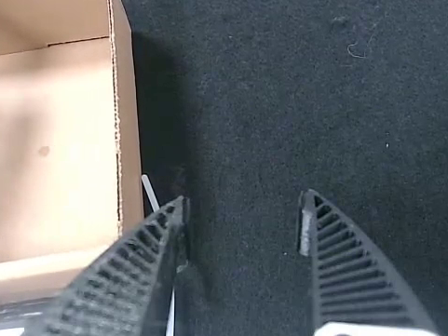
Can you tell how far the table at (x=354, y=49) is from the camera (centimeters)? roughly 23 centimeters
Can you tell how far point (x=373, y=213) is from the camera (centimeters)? roughly 20 centimeters
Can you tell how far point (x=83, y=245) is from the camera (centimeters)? roughly 20 centimeters
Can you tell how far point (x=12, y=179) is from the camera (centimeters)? roughly 21 centimeters
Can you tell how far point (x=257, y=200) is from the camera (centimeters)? roughly 20 centimeters
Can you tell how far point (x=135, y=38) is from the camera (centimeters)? roughly 25 centimeters
